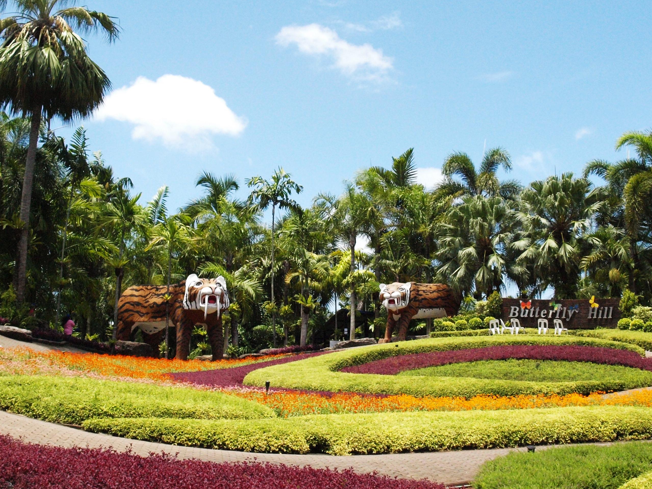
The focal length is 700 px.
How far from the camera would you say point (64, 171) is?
109ft

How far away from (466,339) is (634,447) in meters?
14.6

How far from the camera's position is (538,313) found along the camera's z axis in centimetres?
2965

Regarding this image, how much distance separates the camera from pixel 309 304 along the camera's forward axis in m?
33.8

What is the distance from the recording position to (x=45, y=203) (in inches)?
1266

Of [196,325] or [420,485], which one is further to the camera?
[196,325]

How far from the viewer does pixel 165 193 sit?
37430 millimetres

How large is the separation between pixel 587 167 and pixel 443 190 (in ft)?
27.3

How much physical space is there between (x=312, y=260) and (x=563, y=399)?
813 inches

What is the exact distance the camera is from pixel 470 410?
12961 mm

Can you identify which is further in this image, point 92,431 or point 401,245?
point 401,245

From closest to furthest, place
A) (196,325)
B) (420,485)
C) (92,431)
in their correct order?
(420,485) → (92,431) → (196,325)

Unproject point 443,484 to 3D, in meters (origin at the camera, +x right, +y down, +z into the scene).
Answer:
(1.39, 2.83, 8.40)

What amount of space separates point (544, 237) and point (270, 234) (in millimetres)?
14717

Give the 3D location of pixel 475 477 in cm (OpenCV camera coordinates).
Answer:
(186, 288, 882)

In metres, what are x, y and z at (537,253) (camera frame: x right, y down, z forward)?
(10.90, 0.48, 36.01)

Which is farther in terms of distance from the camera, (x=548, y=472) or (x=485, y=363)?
(x=485, y=363)

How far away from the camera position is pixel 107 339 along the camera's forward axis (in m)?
43.3

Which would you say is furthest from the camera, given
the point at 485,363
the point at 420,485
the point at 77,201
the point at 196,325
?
the point at 77,201

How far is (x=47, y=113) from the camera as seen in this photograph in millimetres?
30598

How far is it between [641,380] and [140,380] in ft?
39.9

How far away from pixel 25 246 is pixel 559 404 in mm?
22165

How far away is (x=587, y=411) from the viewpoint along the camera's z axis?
38.7 feet
